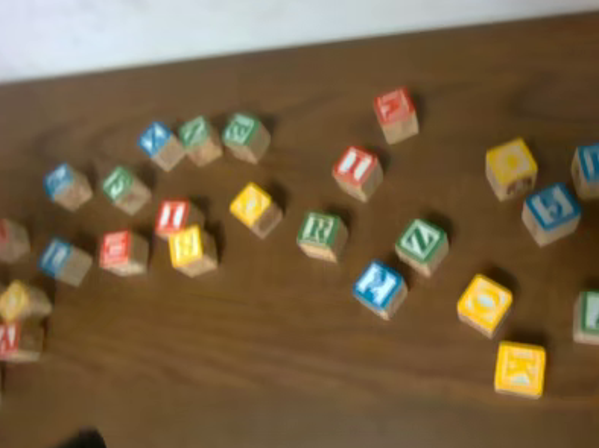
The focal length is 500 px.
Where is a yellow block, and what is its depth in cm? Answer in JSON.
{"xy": [520, 366], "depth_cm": 33.2}
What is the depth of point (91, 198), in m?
0.52
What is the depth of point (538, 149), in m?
0.41
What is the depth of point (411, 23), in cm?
47.3
